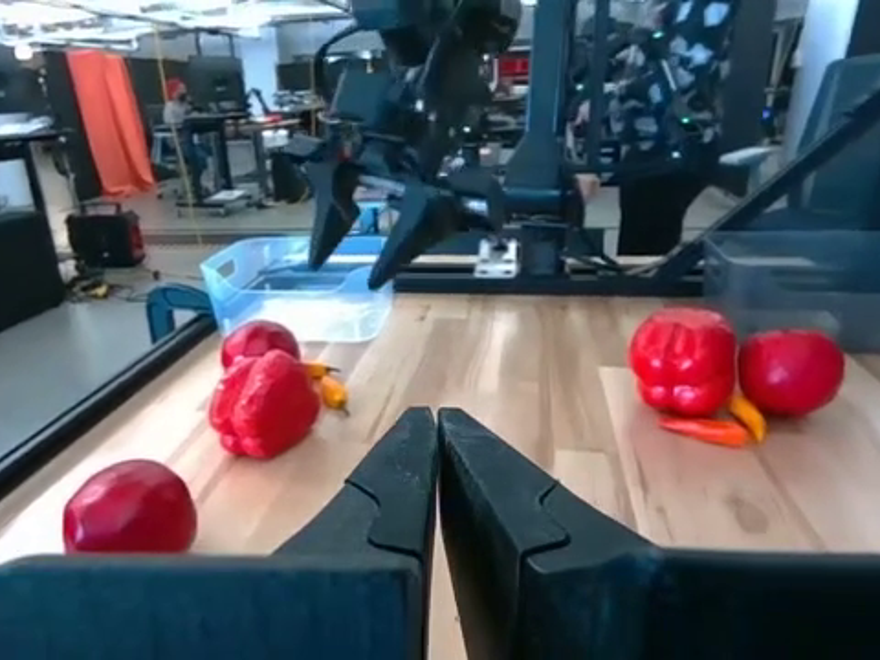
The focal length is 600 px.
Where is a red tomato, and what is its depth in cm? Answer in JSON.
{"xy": [791, 358], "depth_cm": 42.7}
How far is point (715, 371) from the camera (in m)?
0.416
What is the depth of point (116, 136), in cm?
445.2
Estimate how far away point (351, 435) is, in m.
0.453
